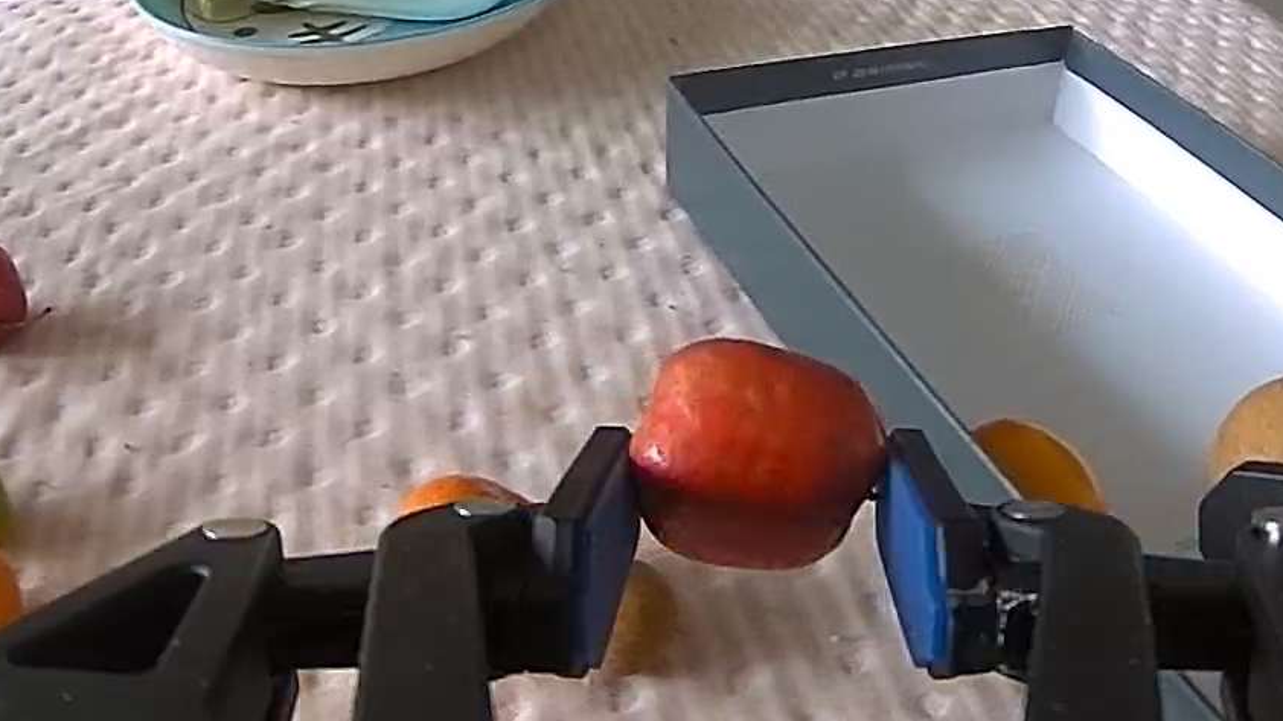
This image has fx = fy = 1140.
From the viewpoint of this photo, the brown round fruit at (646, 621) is 21.9 centimetres away.
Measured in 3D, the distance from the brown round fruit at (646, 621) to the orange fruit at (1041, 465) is 9.4 centimetres.
